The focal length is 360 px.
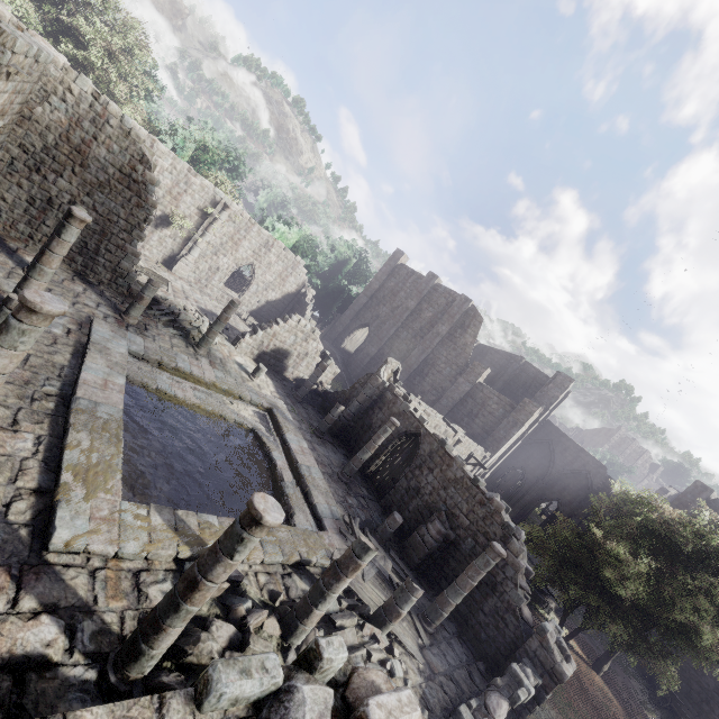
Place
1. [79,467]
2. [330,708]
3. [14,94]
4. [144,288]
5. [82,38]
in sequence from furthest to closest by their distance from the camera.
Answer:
1. [82,38]
2. [144,288]
3. [14,94]
4. [79,467]
5. [330,708]

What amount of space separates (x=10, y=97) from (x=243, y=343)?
45.2 ft

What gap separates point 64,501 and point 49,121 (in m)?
15.1

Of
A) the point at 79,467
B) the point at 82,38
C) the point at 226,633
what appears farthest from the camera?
the point at 82,38

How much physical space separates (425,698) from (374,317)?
30.5m

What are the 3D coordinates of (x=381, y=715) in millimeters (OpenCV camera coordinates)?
(164, 2654, 2684)

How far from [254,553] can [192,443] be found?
15.5 ft

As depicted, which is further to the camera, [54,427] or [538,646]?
[538,646]

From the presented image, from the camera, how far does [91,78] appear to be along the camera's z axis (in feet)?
68.9

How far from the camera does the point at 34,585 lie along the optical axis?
20.0 feet

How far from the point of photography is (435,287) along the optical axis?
3491cm

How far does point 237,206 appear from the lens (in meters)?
27.0

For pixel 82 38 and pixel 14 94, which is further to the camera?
pixel 82 38

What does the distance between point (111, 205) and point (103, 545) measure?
15.0 meters

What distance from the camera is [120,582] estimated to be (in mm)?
7141

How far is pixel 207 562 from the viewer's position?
548 cm

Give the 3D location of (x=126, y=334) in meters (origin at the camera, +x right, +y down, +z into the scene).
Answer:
(-9.32, -1.01, 14.38)

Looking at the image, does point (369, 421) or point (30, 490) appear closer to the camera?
point (30, 490)

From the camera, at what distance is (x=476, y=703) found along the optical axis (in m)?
10.3

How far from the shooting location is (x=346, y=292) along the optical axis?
1564 inches

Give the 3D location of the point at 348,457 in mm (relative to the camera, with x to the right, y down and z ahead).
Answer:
(-626, 5764, 21078)

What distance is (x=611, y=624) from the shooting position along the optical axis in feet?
51.8

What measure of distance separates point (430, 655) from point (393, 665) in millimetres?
3639
